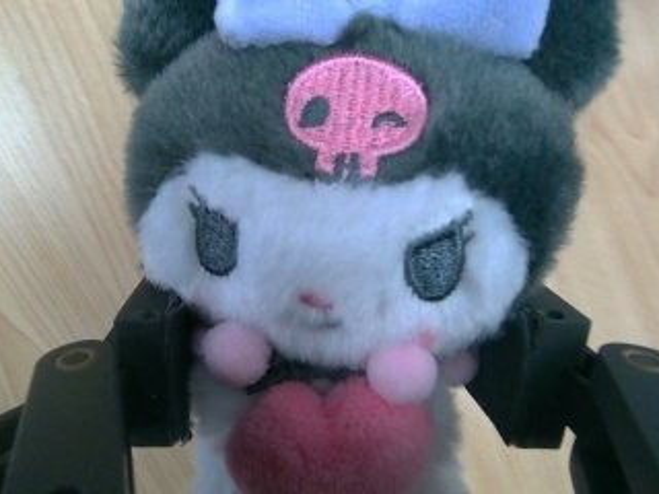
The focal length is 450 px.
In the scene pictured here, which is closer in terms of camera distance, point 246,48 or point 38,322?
point 246,48

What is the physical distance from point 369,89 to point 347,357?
0.041m

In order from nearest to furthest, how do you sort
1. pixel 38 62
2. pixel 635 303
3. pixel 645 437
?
pixel 645 437 < pixel 38 62 < pixel 635 303

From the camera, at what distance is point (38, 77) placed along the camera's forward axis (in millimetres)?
172

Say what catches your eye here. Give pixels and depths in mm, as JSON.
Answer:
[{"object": "plush toy", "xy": [336, 248], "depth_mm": 67}]

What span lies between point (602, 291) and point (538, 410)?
15.9 cm

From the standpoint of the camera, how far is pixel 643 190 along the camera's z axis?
0.681ft

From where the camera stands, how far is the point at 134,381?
0.071 metres

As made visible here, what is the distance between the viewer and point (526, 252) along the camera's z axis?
2.88 inches

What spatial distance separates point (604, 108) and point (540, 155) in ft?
0.545

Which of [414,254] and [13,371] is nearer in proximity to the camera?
[414,254]

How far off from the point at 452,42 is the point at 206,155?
0.039 m

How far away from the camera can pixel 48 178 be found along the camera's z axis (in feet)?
0.581

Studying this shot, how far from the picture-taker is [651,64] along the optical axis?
0.201 metres

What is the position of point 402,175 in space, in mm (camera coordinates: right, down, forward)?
(10, -10, 65)

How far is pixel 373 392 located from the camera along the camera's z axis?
7.2cm

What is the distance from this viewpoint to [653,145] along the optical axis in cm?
20.6

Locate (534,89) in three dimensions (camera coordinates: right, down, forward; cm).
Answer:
(2.9, -2.3, 6.7)
